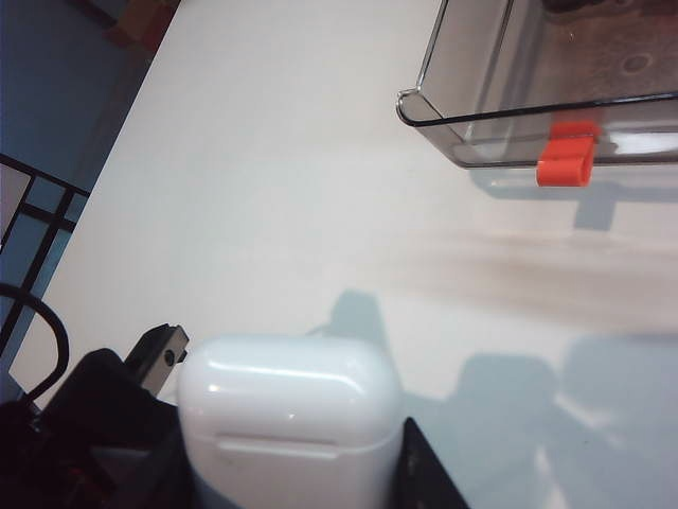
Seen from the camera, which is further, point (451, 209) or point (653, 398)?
point (451, 209)

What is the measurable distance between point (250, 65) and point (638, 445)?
1.568 ft

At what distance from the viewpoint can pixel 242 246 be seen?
0.40 metres

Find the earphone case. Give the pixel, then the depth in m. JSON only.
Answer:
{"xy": [286, 424], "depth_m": 0.085}

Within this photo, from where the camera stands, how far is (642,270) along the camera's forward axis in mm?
204

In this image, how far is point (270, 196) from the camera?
401 mm

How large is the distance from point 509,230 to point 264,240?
0.20 m

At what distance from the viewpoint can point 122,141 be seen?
2.248 feet

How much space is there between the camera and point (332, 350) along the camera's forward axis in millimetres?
92

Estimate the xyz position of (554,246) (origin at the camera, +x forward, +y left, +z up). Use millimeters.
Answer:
(232, -101, 3)

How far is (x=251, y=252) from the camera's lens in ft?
1.28

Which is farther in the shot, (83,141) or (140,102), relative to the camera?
(83,141)

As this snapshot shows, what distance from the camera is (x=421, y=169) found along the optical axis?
0.30 m

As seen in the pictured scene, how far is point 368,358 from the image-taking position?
0.09m

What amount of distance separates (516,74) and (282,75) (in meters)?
0.25

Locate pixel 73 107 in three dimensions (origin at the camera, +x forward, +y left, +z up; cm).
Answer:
(257.6, 144.4, 77.2)

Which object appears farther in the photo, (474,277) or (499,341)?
(474,277)

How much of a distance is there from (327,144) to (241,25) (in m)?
0.28
